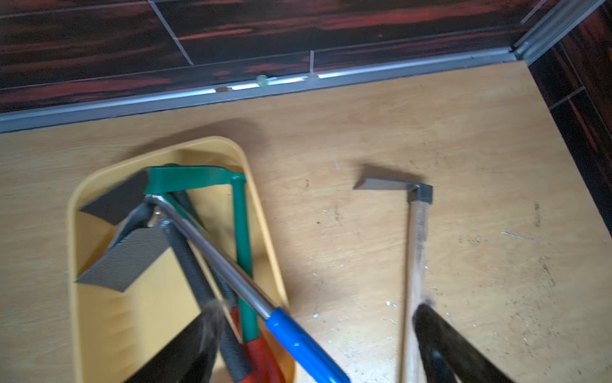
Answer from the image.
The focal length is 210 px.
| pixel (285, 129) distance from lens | 16 inches |
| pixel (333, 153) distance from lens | 16 inches |
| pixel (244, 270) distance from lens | 12 inches |
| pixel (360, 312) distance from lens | 13 inches |
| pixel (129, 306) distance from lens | 13 inches |
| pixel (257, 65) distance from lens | 16 inches |
